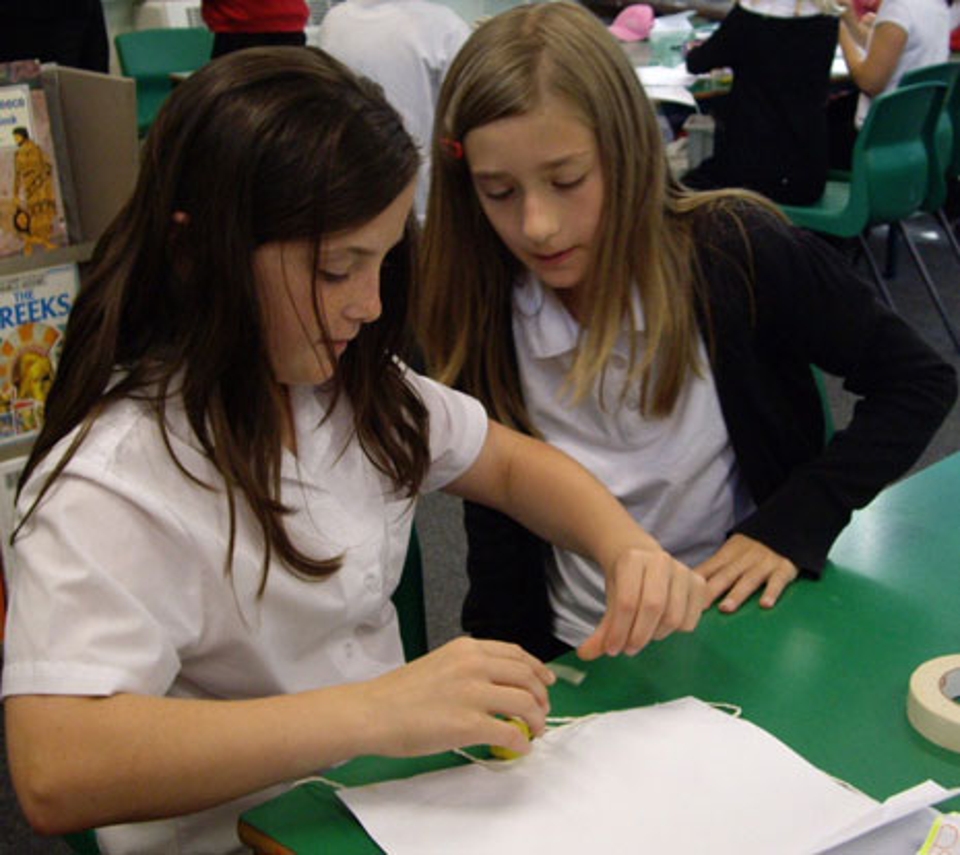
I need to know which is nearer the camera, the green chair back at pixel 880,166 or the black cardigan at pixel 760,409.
The black cardigan
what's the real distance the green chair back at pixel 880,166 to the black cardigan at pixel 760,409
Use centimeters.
136.3 centimeters
